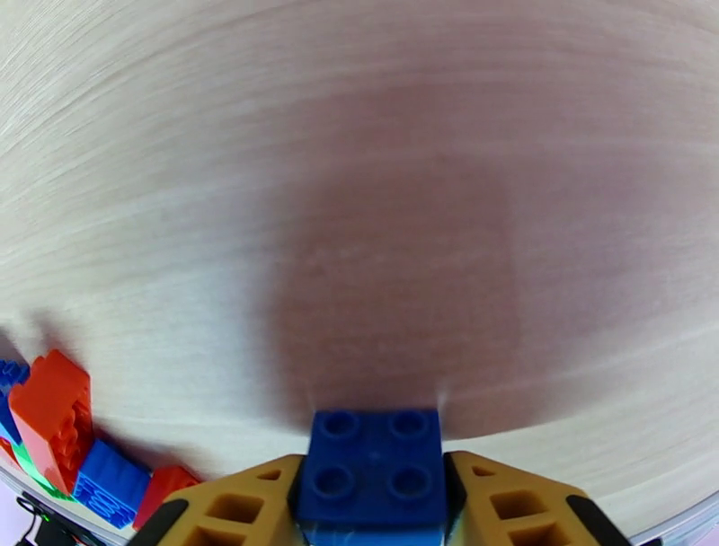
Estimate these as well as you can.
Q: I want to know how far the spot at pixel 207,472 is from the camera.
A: Around 4.6 inches.
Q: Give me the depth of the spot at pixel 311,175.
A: Around 2.5 inches.
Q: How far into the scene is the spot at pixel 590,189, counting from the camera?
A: Around 2.4 inches.
